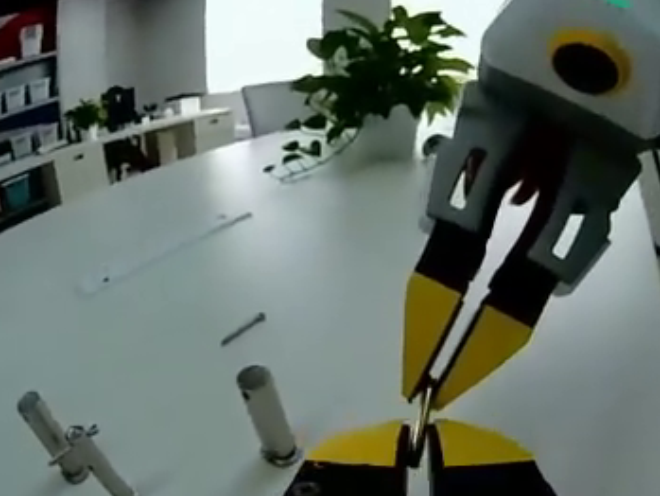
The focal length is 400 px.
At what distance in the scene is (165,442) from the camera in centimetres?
23.4

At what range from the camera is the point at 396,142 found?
2.872ft

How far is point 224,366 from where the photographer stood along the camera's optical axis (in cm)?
30.4

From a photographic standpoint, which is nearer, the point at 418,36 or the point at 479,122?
the point at 479,122

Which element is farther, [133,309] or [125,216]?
[125,216]

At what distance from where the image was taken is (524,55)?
10.7 centimetres

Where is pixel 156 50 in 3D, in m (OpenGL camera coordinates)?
(-2.547, 2.674, -4.731)

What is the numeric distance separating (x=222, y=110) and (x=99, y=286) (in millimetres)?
3164

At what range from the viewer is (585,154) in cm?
13.1

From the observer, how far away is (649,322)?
274mm

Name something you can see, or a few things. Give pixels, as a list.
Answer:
- cotter pin (424, 415)

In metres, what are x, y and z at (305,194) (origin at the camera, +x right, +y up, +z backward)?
(-0.045, 0.095, -0.707)

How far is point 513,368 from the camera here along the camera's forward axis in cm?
26.3

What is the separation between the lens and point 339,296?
0.386 meters

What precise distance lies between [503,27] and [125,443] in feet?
1.029

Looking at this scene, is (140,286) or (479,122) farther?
(140,286)

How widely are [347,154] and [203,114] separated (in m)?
2.613

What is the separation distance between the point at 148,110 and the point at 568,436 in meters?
4.189
